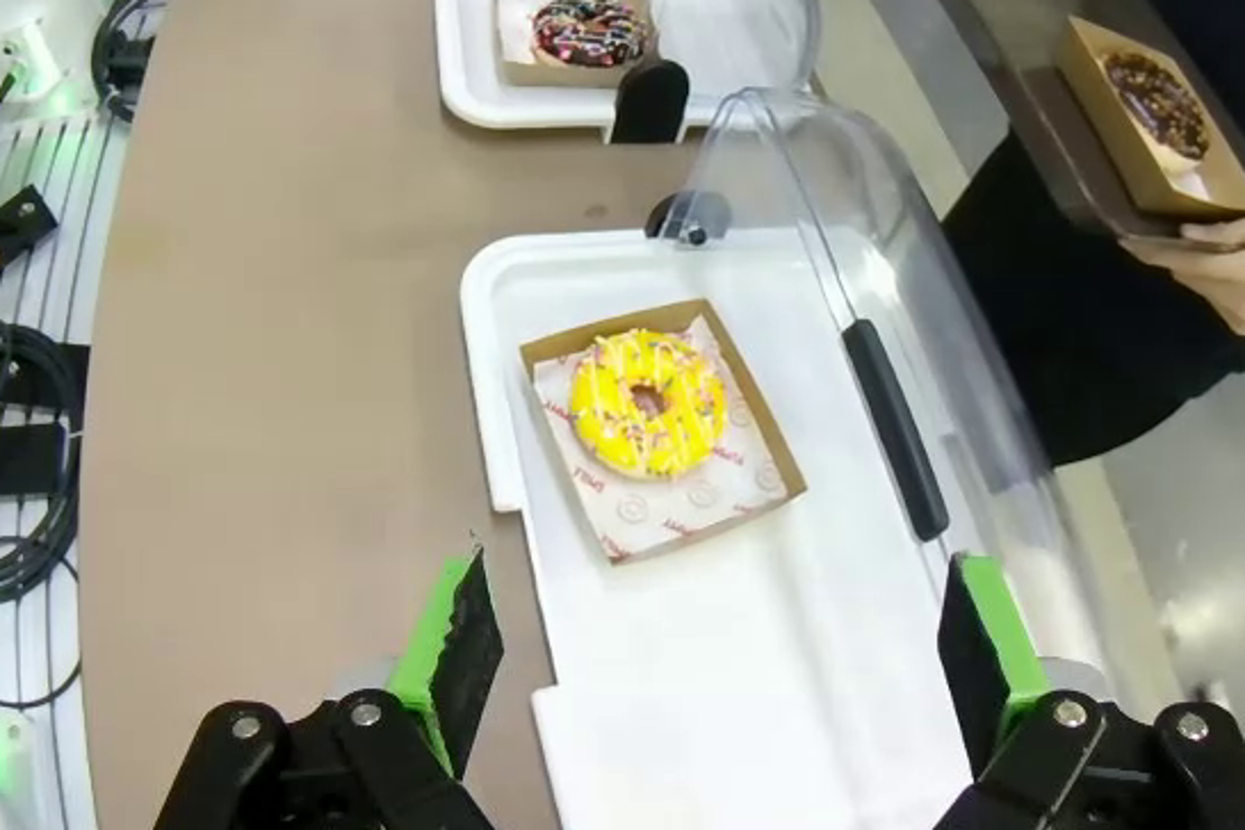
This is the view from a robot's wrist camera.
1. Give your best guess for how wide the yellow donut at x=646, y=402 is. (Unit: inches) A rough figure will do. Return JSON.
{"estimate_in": 4}
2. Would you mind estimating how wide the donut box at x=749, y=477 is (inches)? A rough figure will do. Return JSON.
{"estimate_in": 5}
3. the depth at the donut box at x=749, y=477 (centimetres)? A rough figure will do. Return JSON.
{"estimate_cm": 50}
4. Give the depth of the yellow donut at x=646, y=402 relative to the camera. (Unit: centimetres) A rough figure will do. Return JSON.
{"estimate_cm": 49}
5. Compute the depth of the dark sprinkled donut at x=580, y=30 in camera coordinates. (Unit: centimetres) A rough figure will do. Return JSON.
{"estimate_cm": 62}
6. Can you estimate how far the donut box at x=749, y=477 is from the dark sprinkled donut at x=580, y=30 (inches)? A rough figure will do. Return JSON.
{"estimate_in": 15}
